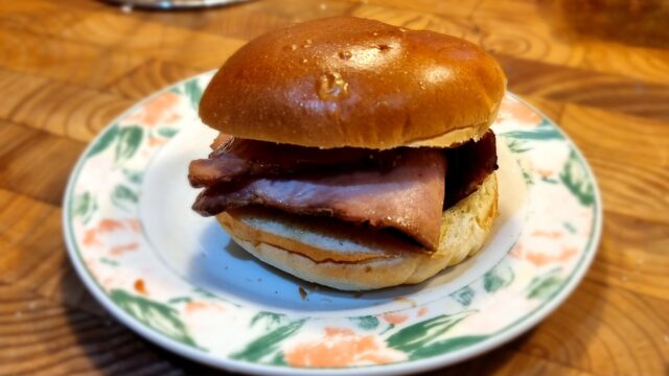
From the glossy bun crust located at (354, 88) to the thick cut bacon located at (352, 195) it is 37 millimetres.
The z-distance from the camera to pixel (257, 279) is 370 millimetres.
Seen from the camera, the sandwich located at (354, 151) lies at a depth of 354 millimetres.
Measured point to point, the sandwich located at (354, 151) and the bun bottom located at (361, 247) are 34 millimetres apart.
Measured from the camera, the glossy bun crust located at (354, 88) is 337 millimetres away.
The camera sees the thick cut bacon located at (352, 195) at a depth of 344 millimetres.
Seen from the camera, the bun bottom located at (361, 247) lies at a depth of 346 millimetres.
